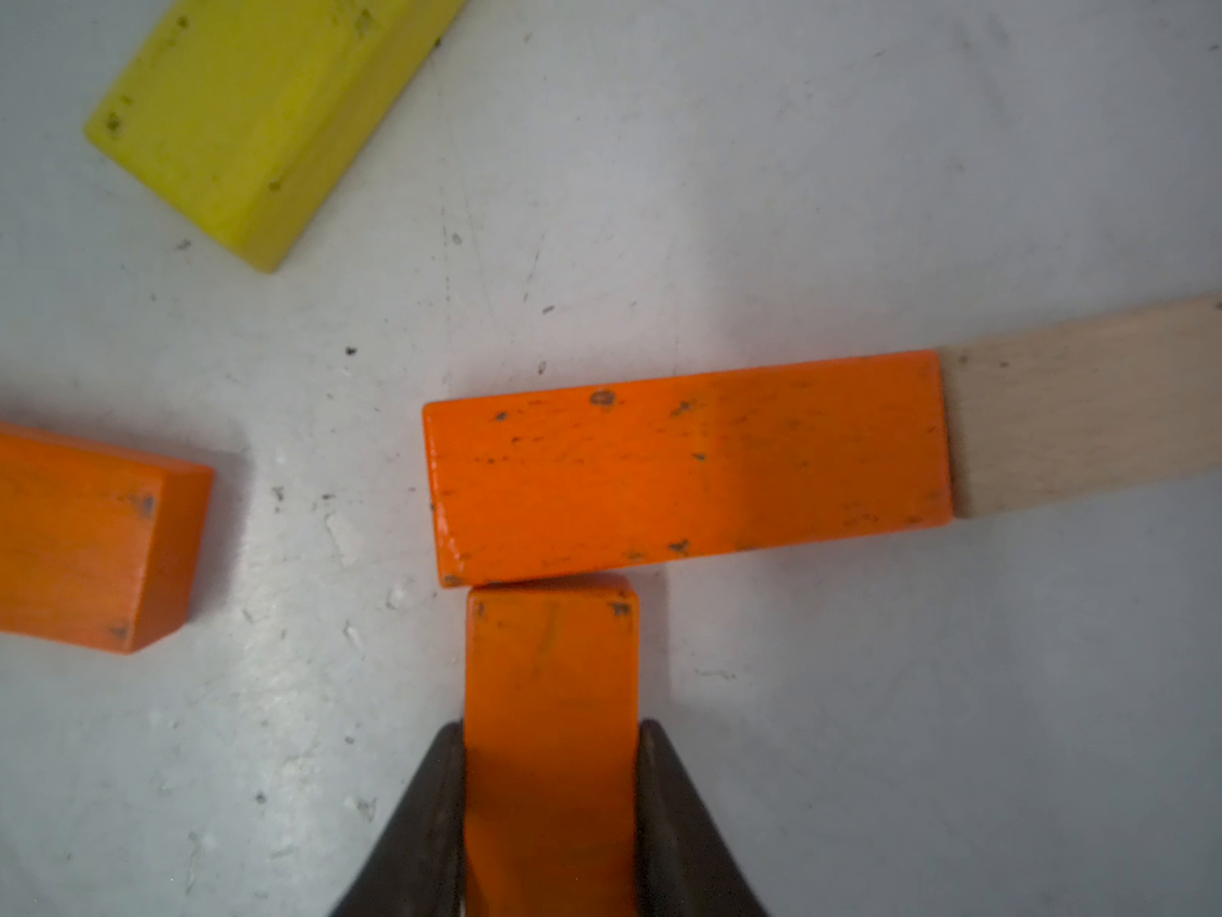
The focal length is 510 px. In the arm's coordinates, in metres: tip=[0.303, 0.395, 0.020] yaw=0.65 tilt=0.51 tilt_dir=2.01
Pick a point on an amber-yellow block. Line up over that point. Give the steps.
Amber-yellow block: pixel (251, 97)
Spot straight below the gripper: (551, 751)
Offset right in the picture ≈ -0.048 m
Offset up in the picture ≈ 0.102 m
Picture right, in the arm's axes = (cos(yaw), sin(yaw)) = (cos(0.65), sin(0.65)) = (0.796, 0.605)
Picture up, in the arm's axes = (-sin(yaw), cos(yaw)) = (-0.605, 0.796)
Move = offset right · picture right + offset up · picture up = -0.048 · (0.796, 0.605) + 0.102 · (-0.605, 0.796) = (-0.100, 0.052) m
New position = tip + move = (0.303, 0.395) + (-0.100, 0.052) = (0.203, 0.447) m
Length of the move = √((-0.100)² + 0.052²) = 0.113 m
Already lined up (within 0.02 m)? 0.113 ≥ 0.02, so no
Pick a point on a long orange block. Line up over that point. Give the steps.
Long orange block: pixel (551, 635)
Spot straight below the gripper: (551, 751)
Offset right in the picture ≈ -0.002 m
Offset up in the picture ≈ 0.023 m
Picture right, in the arm's axes = (cos(yaw), sin(yaw)) = (cos(0.65), sin(0.65)) = (0.796, 0.605)
Picture up, in the arm's axes = (-sin(yaw), cos(yaw)) = (-0.605, 0.796)
Move = offset right · picture right + offset up · picture up = -0.002 · (0.796, 0.605) + 0.023 · (-0.605, 0.796) = (-0.016, 0.017) m
New position = tip + move = (0.303, 0.395) + (-0.016, 0.017) = (0.287, 0.412) m
Length of the move = √((-0.016)² + 0.017²) = 0.023 m
Already lined up (within 0.02 m)? 0.023 ≥ 0.02, so no
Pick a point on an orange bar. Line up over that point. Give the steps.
Orange bar: pixel (1, 526)
Spot straight below the gripper: (551, 751)
Offset right in the picture ≈ -0.085 m
Offset up in the picture ≈ 0.040 m
Picture right, in the arm's axes = (cos(yaw), sin(yaw)) = (cos(0.65), sin(0.65)) = (0.796, 0.605)
Picture up, in the arm's axes = (-sin(yaw), cos(yaw)) = (-0.605, 0.796)
Move = offset right · picture right + offset up · picture up = -0.085 · (0.796, 0.605) + 0.040 · (-0.605, 0.796) = (-0.092, -0.020) m
New position = tip + move = (0.303, 0.395) + (-0.092, -0.020) = (0.211, 0.375) m
Length of the move = √((-0.092)² + (-0.020)²) = 0.094 m
Already lined up (within 0.02 m)? 0.094 ≥ 0.02, so no
